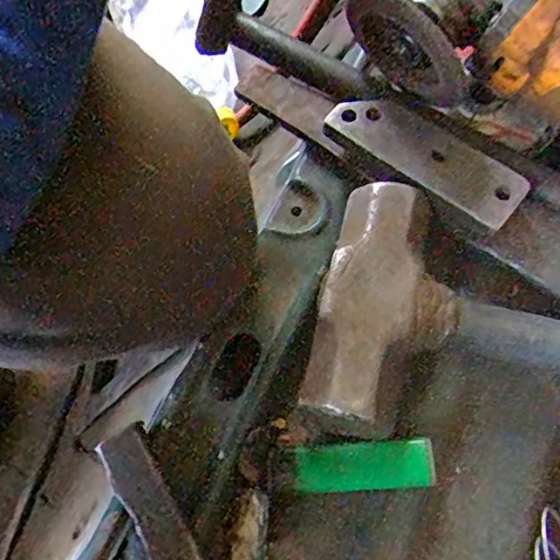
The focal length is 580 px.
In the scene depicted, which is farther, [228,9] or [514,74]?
[228,9]

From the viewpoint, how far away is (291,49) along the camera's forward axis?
0.370m

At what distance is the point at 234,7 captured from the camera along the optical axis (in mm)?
396

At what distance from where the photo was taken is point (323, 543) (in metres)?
0.277

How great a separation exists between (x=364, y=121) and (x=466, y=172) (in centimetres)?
6.4

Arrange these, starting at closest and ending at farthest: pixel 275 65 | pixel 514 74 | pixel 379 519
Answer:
pixel 379 519 → pixel 514 74 → pixel 275 65

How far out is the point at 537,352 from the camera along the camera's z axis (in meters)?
0.286

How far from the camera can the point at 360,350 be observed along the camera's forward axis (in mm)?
268

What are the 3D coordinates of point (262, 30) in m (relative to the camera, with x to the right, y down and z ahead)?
(-0.012, -0.165, 0.386)

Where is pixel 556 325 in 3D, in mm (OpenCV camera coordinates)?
(136, 23, 286)

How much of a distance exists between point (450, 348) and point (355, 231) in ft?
0.246

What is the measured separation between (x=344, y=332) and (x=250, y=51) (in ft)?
0.711

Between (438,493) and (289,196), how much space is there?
0.603 feet

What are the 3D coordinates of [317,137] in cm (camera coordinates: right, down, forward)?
(2.3, -8.6, 34.9)

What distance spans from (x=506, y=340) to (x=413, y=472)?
79mm

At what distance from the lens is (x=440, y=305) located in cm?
28.3

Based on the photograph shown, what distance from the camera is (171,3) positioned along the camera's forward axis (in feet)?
2.425

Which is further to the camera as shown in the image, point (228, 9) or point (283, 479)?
point (228, 9)

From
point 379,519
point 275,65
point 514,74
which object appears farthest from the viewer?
point 275,65

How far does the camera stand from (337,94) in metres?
0.354

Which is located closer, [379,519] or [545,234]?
[379,519]

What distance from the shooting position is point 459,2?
327mm

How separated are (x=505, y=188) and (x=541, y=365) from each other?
9.1 cm
